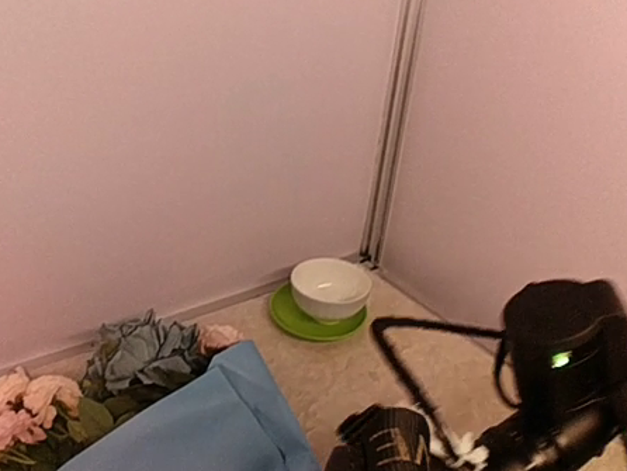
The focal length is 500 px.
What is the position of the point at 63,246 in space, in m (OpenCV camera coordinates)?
(-0.325, 0.016, 0.592)

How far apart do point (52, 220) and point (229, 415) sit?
0.325m

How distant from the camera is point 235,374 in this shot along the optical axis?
0.510 m

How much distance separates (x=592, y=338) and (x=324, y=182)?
2.104 ft

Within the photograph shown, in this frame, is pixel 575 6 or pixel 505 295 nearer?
pixel 575 6

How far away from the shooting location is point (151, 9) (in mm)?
530

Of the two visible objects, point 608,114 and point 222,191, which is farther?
point 222,191

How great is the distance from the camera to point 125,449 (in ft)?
1.436

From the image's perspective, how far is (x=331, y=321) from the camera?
73.0 cm

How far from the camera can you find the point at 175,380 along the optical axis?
502 millimetres

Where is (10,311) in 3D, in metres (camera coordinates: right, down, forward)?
(-0.404, 0.102, 0.574)

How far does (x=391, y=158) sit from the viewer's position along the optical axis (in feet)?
2.910

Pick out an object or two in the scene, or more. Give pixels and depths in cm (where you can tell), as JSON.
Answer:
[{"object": "flowers", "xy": [11, 423], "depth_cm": 44.3}, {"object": "white bowl", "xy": [331, 287]}]

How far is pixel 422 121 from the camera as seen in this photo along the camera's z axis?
2.711ft

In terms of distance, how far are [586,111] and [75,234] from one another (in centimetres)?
69.7

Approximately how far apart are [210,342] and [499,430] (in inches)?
15.94

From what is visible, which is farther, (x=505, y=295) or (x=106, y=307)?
(x=505, y=295)

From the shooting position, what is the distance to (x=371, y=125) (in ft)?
2.774
